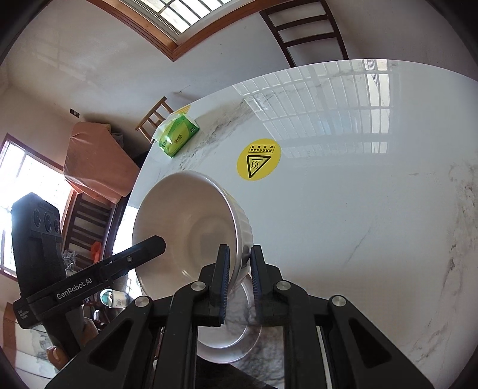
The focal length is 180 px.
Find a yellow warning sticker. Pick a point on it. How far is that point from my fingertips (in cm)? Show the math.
Where the fingertips would meet: pixel (239, 254), depth ~ 12.9 cm
Yellow warning sticker: pixel (257, 159), depth ~ 34.5 cm
Ahead = object depth - fingertip depth = 34.5 - 12.9 = 21.6 cm
Right of the fingertips ~ 3.7 cm
Down from the fingertips ~ -11.9 cm
Straight-line distance = sqrt(ahead**2 + right**2 + down**2) = sqrt(21.6**2 + 3.7**2 + (-11.9)**2) = 24.9 cm
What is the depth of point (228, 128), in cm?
44.2
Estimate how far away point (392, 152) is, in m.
0.198
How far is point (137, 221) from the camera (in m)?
0.151
